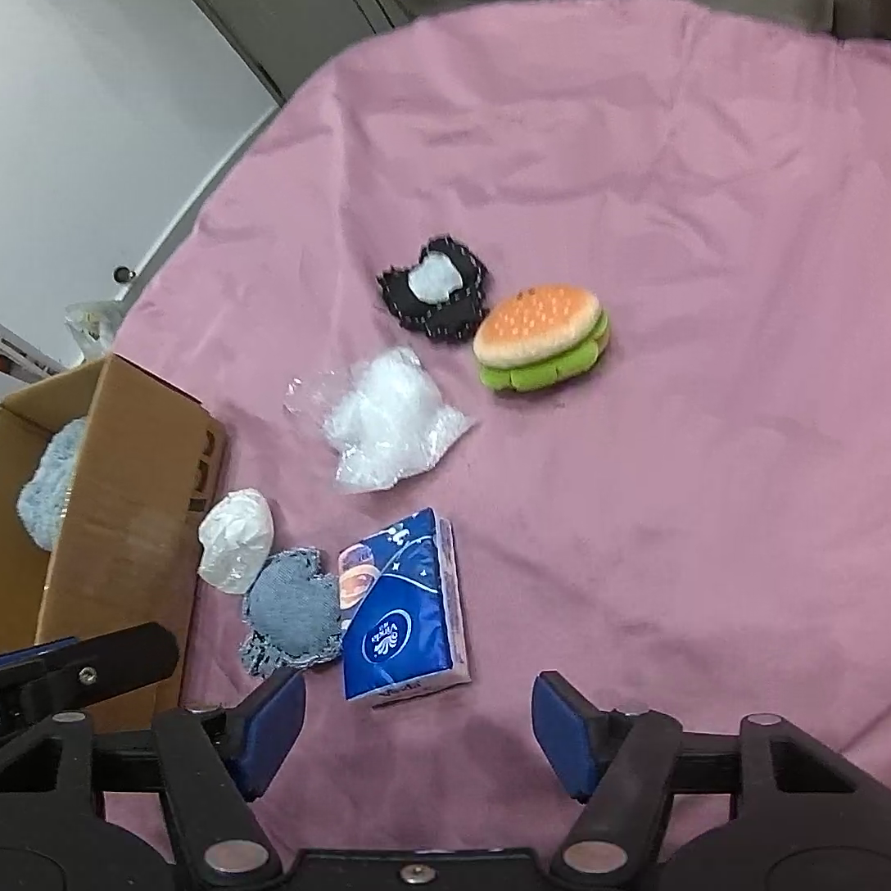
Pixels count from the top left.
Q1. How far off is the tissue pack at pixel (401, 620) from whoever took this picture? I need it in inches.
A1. 9.3 inches

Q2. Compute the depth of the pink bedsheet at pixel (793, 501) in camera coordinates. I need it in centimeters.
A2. 20.0 centimeters

